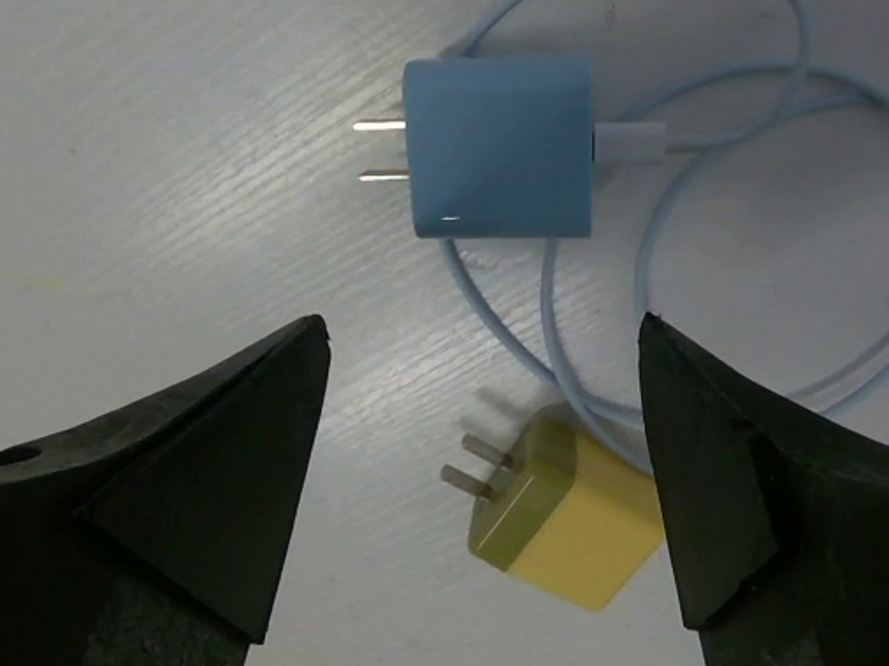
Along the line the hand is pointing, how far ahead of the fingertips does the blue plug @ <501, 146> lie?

3.3 centimeters

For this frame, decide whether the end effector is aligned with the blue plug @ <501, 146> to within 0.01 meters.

No

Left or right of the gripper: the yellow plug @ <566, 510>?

Right

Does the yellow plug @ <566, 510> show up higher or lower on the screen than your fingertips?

Lower

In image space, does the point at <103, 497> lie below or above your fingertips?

Below

